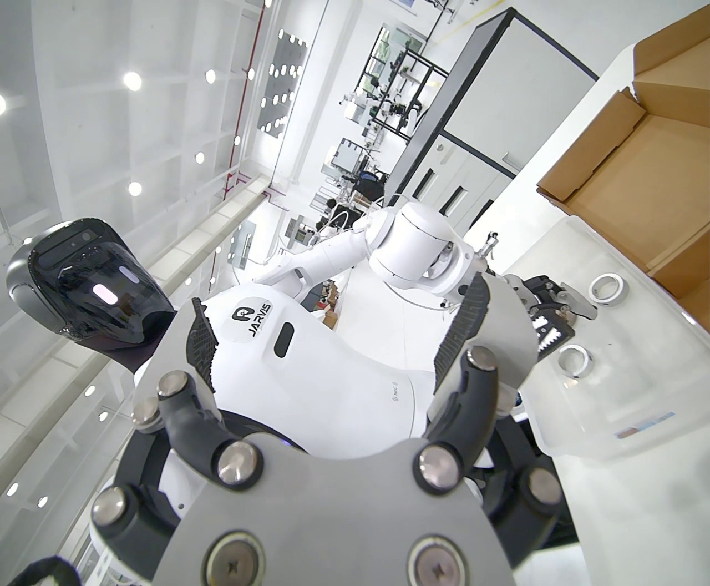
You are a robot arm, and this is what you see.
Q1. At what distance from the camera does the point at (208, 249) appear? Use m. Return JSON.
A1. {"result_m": 4.96}

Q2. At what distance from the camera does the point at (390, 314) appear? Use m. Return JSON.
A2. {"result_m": 3.80}

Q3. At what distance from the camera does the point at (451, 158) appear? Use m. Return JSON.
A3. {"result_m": 0.90}

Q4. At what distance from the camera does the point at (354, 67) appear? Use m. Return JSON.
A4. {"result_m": 4.48}

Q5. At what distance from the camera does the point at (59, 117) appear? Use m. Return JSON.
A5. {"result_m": 2.71}

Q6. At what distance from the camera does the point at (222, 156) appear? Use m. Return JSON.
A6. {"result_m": 5.41}

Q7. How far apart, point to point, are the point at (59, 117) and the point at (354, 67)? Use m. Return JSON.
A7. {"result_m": 4.26}

